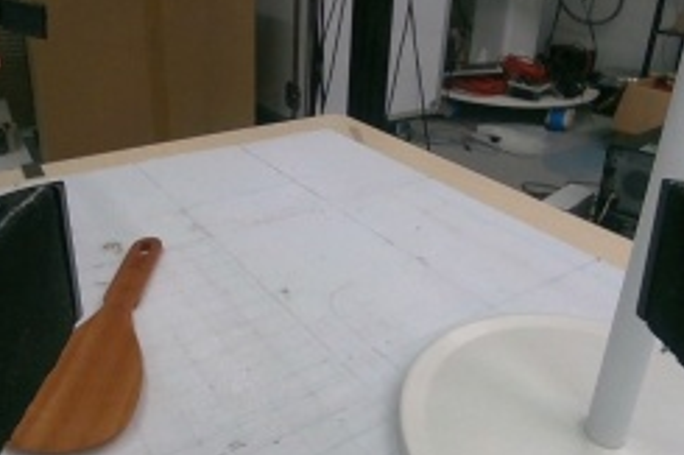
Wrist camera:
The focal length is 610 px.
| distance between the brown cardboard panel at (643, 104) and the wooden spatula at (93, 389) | 281cm. |
